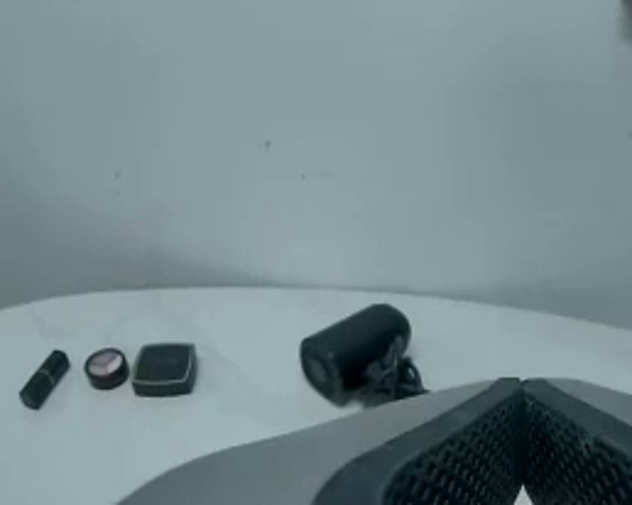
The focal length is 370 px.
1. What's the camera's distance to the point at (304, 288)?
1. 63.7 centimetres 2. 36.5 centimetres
1. 63.7 centimetres
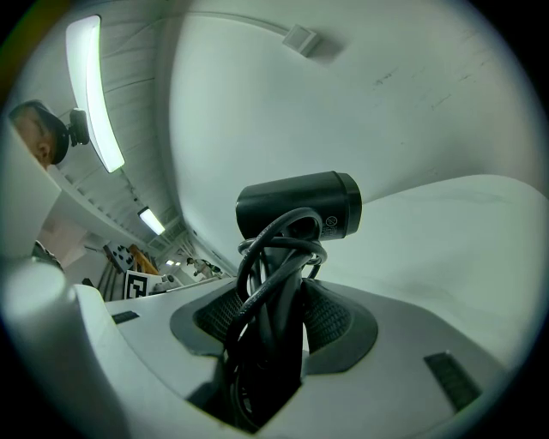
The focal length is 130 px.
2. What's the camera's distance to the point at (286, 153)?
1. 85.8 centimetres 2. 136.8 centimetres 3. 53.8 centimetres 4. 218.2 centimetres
3. 53.8 centimetres
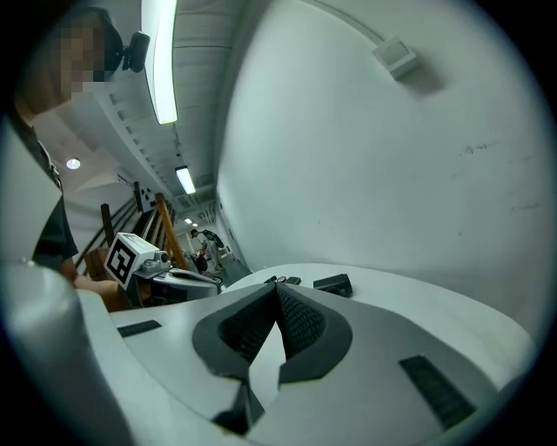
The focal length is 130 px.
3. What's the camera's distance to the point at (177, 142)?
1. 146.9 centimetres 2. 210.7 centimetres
1. 146.9 centimetres
